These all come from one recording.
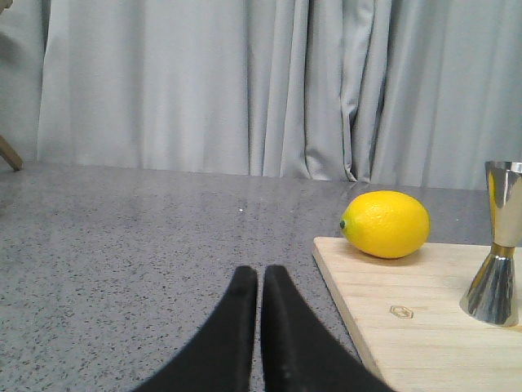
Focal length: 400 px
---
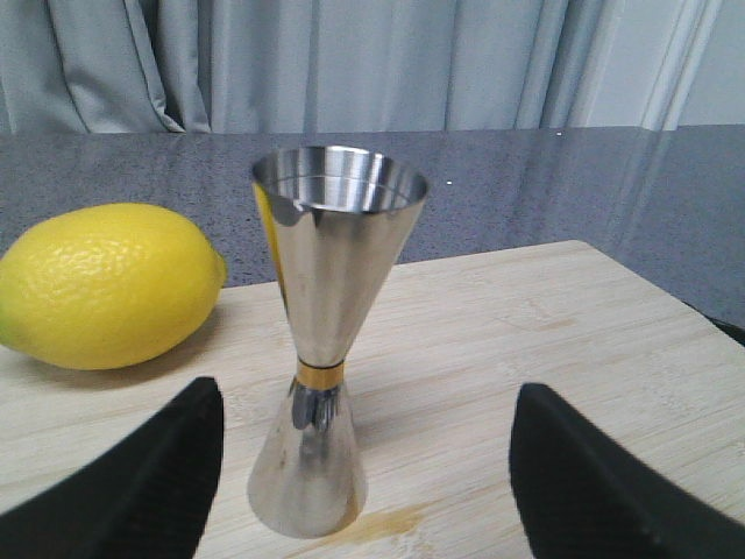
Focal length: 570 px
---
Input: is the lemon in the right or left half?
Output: left
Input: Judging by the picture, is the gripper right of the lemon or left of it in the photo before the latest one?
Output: left
